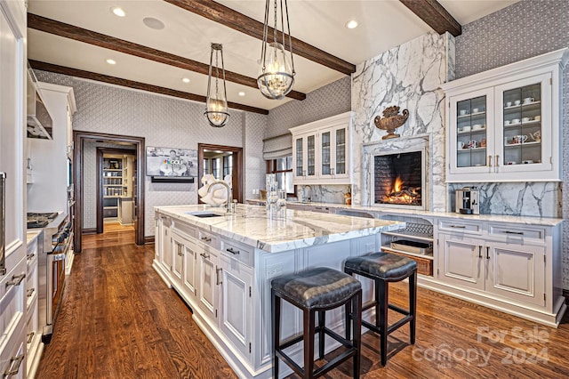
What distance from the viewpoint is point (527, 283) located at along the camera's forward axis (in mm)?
2541

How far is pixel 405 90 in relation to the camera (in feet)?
12.7

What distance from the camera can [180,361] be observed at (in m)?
1.92

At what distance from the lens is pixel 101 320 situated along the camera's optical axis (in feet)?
8.13

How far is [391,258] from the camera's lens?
2039mm

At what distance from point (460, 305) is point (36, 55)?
655cm

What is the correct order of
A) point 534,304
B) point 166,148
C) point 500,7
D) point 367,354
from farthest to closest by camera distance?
point 166,148 → point 500,7 → point 534,304 → point 367,354

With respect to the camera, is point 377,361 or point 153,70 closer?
point 377,361

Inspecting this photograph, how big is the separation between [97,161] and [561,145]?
881cm

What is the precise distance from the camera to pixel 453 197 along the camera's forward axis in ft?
11.4

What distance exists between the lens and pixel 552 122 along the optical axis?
8.69 feet

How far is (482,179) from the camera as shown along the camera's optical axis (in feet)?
10.2

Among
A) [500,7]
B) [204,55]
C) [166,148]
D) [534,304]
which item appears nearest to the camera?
[534,304]

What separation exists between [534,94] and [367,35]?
79.2 inches

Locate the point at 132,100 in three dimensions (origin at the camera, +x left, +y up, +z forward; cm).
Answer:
(305, 178, 557)

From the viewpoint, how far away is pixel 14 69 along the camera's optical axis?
4.01ft

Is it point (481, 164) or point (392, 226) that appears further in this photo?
point (481, 164)

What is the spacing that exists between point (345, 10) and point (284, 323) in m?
3.29

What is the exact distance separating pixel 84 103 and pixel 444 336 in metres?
6.35

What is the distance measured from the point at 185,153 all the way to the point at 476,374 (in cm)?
592

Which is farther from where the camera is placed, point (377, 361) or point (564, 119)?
point (564, 119)

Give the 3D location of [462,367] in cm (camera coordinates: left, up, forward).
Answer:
(-119, -119, 184)

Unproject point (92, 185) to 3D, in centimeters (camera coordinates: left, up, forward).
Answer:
(494, 10, 713)
